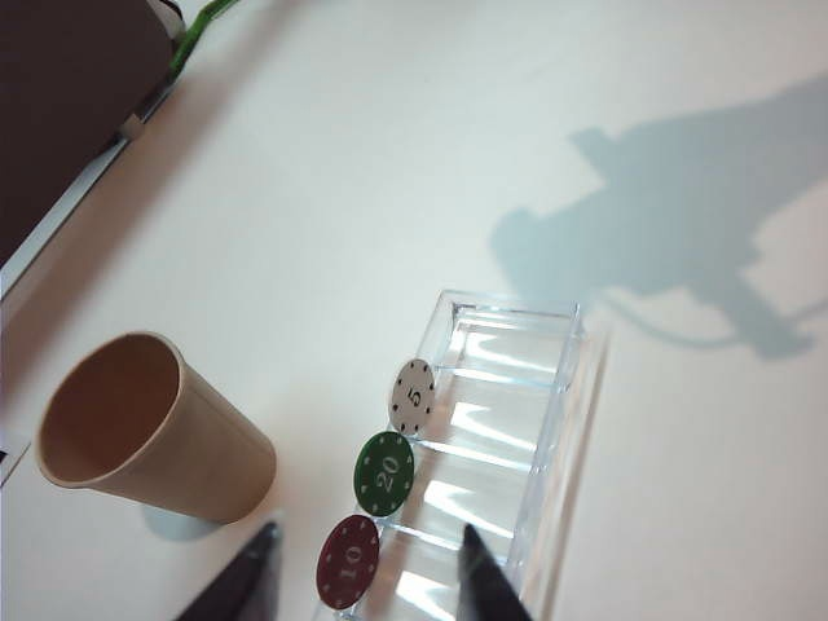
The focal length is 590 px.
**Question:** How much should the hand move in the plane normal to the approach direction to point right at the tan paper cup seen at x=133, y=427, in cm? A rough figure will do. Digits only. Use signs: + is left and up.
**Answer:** (14, -12)

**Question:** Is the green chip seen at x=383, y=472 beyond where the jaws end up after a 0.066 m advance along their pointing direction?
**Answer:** Yes

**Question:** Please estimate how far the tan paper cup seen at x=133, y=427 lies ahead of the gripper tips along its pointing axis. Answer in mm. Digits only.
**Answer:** 170

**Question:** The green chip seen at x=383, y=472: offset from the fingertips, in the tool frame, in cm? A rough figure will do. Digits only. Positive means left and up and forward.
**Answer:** (1, -12, 13)

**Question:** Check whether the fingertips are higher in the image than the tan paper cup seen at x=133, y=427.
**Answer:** No

